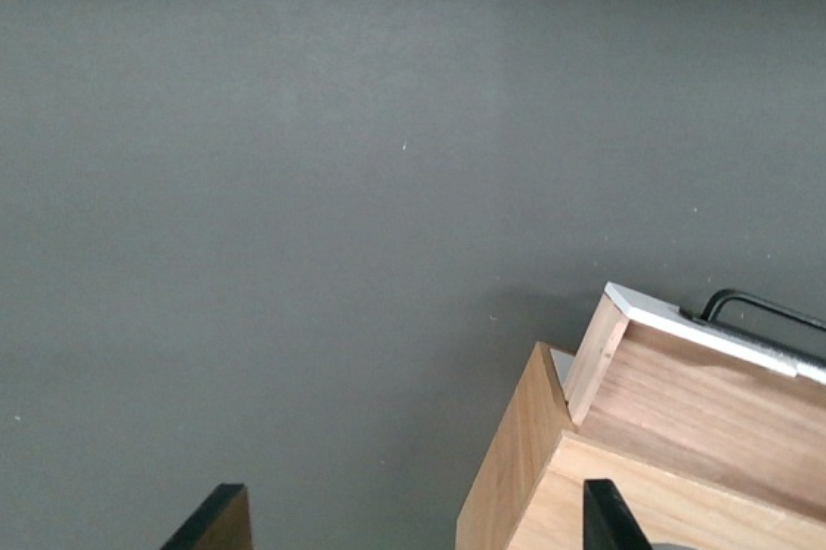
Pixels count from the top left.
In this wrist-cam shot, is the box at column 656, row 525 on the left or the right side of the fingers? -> Right.
